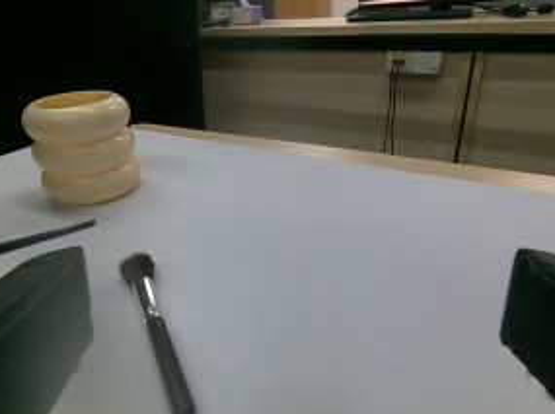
For a 5 cm opening, is the holder narrow enough? -> No
Where along the depth axis is the holder, counting from the camera? -> Estimated at 39.9 cm.
